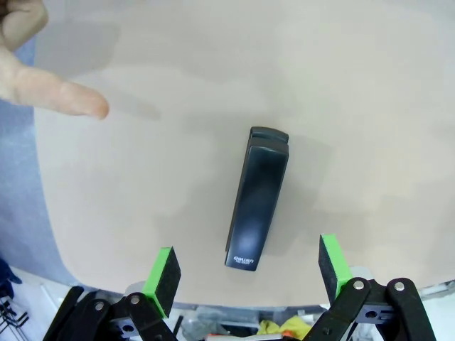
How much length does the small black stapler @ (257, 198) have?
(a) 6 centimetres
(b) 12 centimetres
(b)
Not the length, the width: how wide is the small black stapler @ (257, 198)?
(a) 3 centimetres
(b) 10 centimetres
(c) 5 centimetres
(a)
